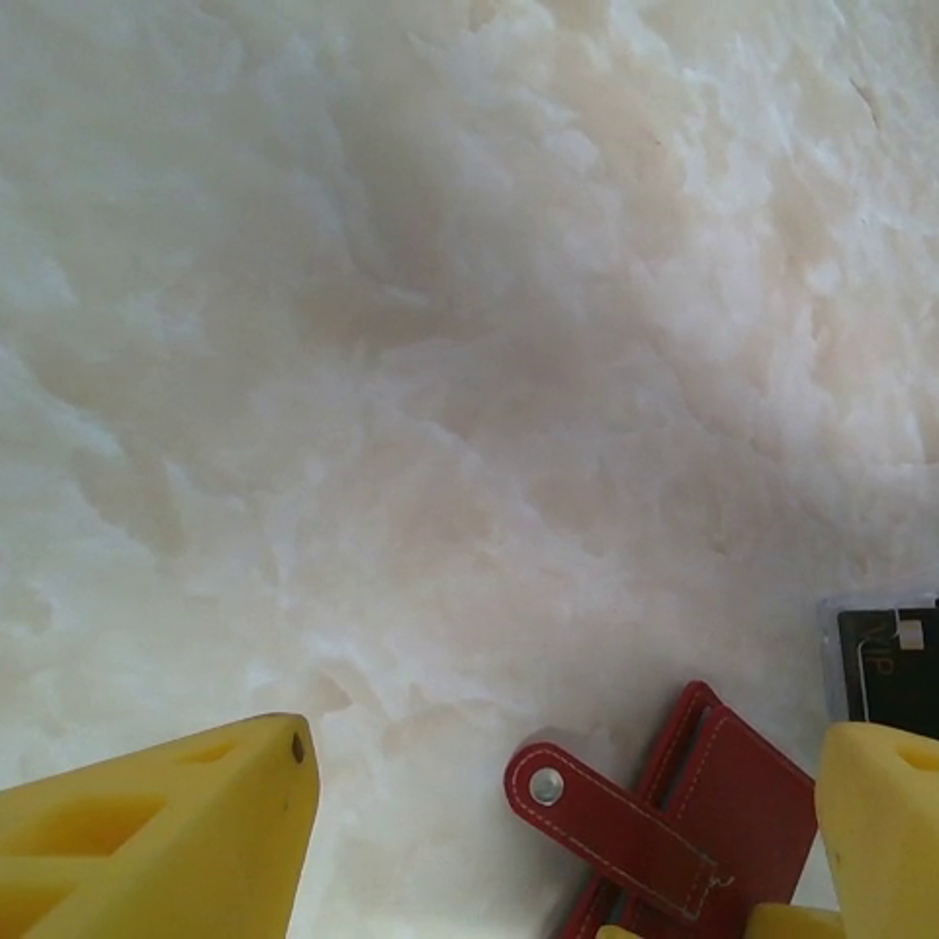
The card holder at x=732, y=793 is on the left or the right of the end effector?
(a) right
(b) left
a
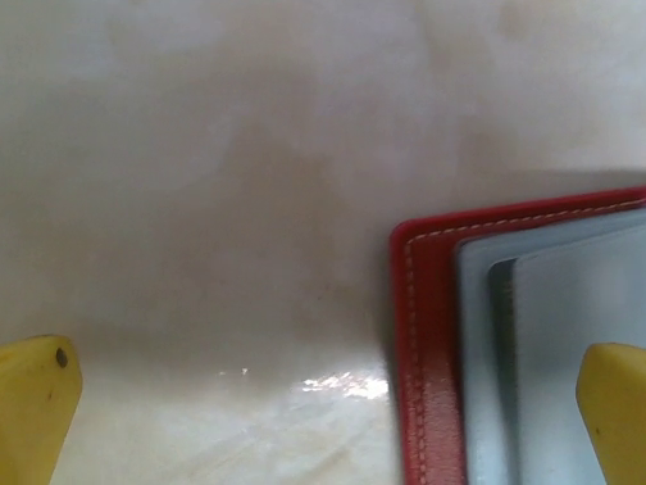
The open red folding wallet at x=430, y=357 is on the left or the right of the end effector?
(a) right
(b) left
a
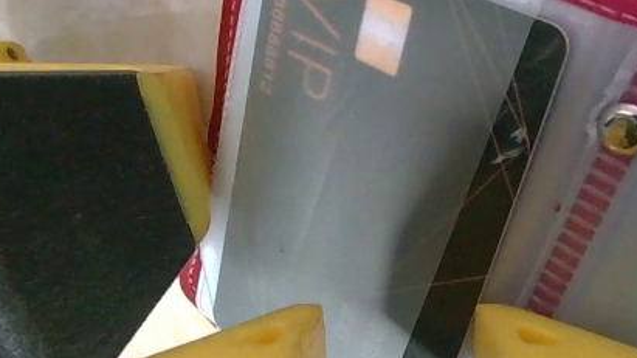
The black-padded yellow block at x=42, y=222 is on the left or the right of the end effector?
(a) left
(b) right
a
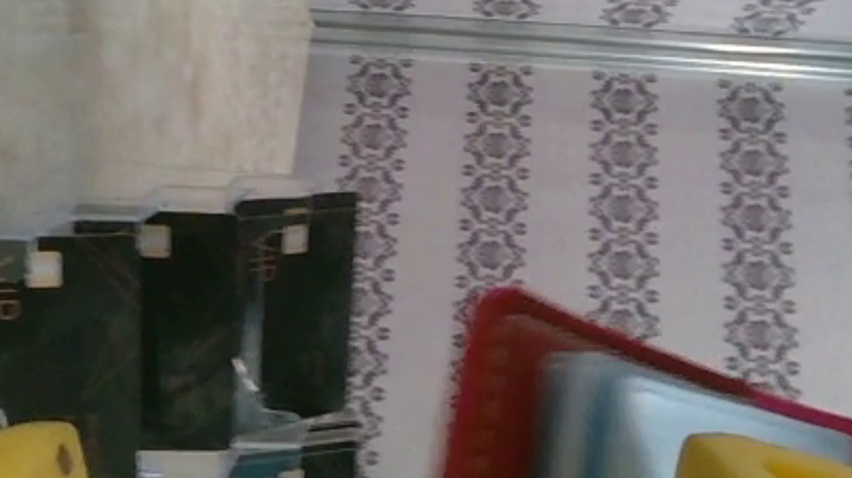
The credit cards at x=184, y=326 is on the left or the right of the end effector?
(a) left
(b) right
a
